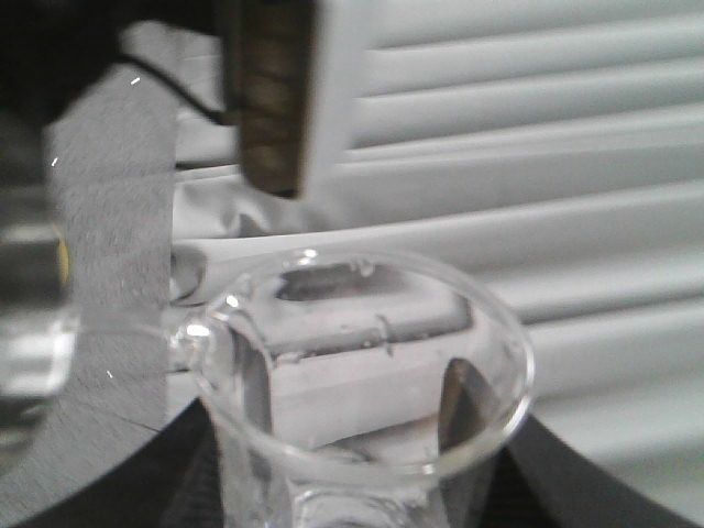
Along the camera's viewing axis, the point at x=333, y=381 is 0.149m out.
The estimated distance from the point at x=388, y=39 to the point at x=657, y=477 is 0.712m.
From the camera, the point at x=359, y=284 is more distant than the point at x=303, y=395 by 0.053m.
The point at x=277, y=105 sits 0.111m from the camera.
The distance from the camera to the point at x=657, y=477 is 0.580m.
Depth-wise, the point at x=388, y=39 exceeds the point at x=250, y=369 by 0.725m.
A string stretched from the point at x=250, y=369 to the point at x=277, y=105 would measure 0.078m.
